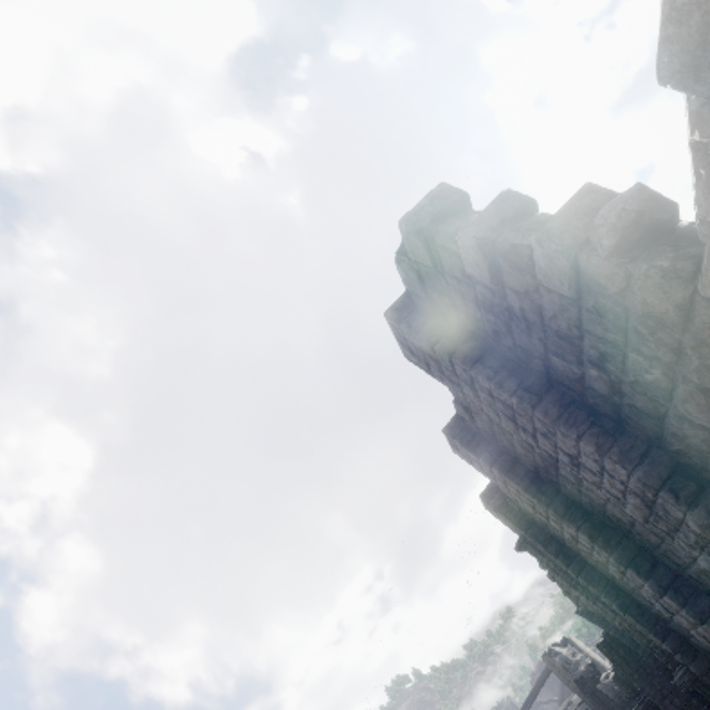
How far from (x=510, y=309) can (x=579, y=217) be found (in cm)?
159

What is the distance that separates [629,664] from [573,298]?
57.9 feet

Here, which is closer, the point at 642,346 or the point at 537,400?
the point at 642,346

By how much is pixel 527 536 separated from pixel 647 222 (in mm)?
12482

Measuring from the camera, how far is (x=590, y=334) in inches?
205

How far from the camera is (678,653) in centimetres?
1207

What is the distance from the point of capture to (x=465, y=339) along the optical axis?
7578 millimetres

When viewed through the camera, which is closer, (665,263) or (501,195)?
(665,263)

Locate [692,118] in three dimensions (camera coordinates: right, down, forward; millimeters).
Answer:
(1485, -1031, 2414)

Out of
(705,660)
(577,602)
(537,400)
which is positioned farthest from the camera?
(577,602)

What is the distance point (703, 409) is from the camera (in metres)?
4.70

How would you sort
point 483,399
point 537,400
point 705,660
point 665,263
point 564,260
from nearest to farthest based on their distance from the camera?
point 665,263 → point 564,260 → point 537,400 → point 483,399 → point 705,660

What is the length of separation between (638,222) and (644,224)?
0.04 meters

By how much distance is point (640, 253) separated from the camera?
4.05m

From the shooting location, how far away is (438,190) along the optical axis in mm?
6562

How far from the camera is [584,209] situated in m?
4.66

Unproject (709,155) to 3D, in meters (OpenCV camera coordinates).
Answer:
(1.61, -0.90, 2.48)

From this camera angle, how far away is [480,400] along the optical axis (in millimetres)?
8025

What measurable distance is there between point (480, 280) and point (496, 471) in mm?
5842

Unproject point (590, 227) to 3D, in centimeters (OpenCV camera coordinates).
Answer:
(186, -99, 437)

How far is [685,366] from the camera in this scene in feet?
14.6

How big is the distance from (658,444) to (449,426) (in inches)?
239

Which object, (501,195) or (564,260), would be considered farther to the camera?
(501,195)
